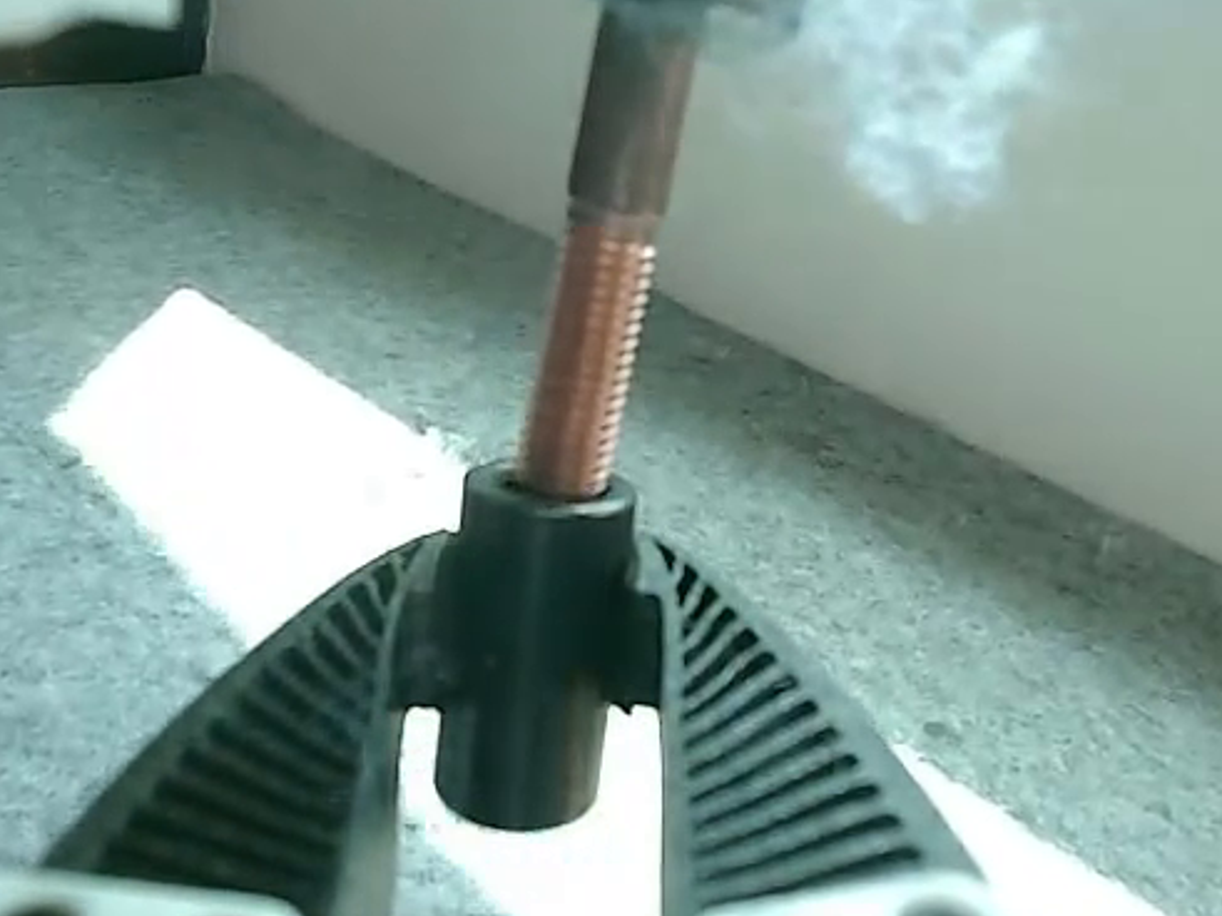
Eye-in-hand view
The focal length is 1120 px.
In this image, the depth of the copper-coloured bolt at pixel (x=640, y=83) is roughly 10.4 centimetres.
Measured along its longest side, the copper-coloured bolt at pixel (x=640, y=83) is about 4.5 centimetres.
